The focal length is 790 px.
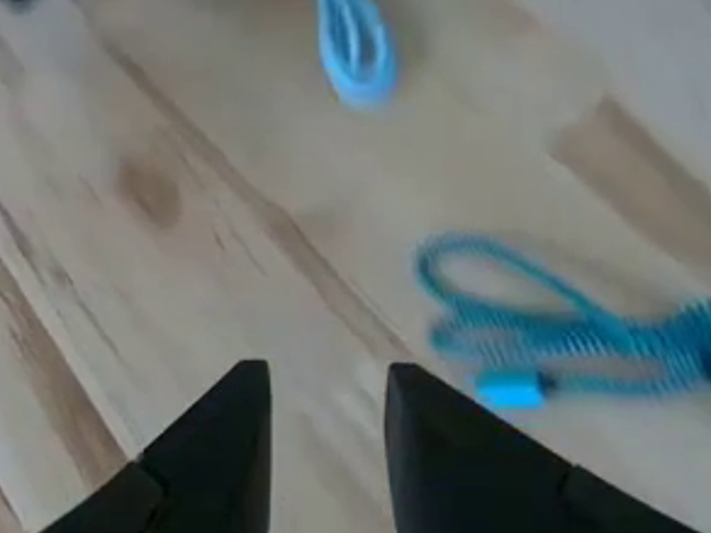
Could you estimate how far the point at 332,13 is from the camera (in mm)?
320

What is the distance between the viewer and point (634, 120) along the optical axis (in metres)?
0.29

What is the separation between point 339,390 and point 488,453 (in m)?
0.19

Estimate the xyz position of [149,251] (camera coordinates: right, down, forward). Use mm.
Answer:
(-80, -6, 299)

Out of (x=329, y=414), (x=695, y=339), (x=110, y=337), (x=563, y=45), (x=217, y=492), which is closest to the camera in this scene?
(x=217, y=492)

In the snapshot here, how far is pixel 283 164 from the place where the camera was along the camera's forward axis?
0.31 m

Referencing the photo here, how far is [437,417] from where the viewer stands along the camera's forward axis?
8.8 cm

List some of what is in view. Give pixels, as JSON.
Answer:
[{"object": "blue-black braided cable", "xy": [700, 346]}]

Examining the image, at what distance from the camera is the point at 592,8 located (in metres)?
0.31

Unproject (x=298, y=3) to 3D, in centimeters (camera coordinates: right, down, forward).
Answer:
(-2.6, -11.3, 33.8)

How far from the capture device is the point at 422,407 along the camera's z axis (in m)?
0.09

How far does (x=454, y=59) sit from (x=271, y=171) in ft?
0.27

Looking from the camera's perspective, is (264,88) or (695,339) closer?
(695,339)

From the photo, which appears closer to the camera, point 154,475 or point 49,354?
point 154,475

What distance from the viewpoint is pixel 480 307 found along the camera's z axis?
0.27 meters

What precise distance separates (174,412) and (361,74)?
149 mm

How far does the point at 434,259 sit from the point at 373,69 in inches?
3.33

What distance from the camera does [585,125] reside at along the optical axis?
0.29m
